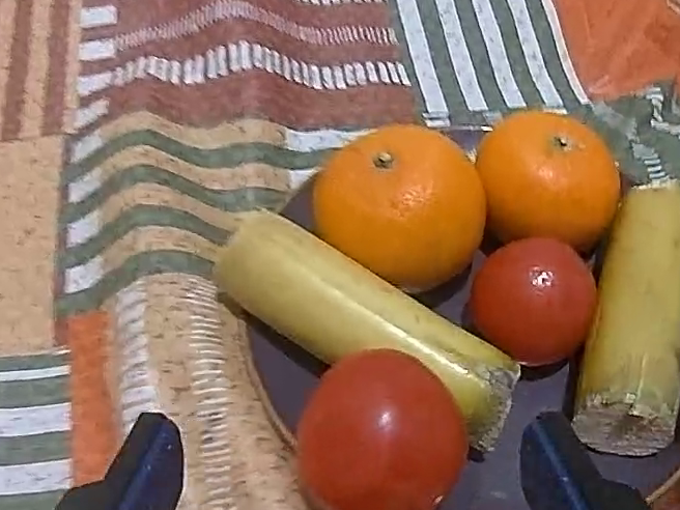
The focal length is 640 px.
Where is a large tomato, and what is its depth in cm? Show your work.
Location: (379, 431)
Edges: (309, 401), (451, 486)
Size in the image = √((451 - 309)² + (486 - 401)²) = 165 px
True size ≈ 4.5 cm
Depth = focal length × true size / size in the image = 640 × 4.5 / 165 = 17.5 cm
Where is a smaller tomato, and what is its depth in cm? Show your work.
Location: (535, 286)
Edges: (484, 262), (587, 334)
Size in the image = √((587 - 484)² + (334 - 262)²) = 126 px
True size ≈ 4.5 cm
Depth = focal length × true size / size in the image = 640 × 4.5 / 126 = 22.9 cm
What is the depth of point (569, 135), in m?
0.246
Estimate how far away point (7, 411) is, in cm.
21.7
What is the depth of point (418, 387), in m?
0.167
